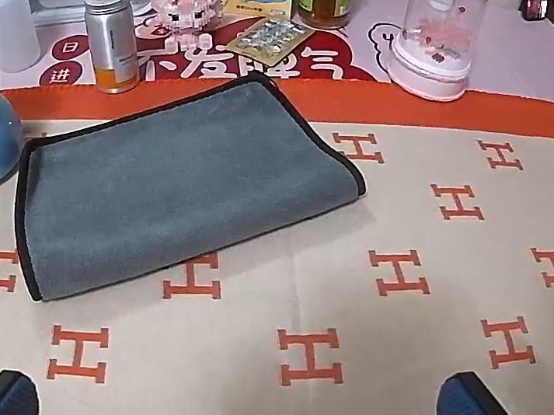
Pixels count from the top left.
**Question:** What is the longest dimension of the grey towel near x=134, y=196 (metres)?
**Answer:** I make the grey towel near x=134, y=196 about 0.294 m.

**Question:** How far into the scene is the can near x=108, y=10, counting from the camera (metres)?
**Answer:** That's 0.441 m.

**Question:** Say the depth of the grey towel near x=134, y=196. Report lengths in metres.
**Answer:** The depth is 0.420 m.

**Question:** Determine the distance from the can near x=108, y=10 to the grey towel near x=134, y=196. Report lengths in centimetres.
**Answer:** Looks like 20.2 cm.

